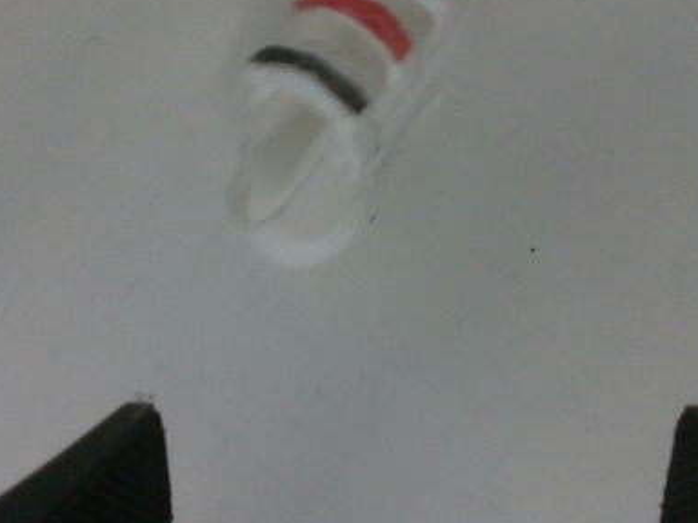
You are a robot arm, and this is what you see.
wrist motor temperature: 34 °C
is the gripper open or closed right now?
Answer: it's open, with a wide gap between its fingers.
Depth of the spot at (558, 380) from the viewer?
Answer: 0.259 m
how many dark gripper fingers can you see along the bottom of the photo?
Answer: there are two.
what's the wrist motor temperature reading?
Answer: the wrist motor is reading 34 °C.
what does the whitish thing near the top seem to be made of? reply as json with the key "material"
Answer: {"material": "plastic"}
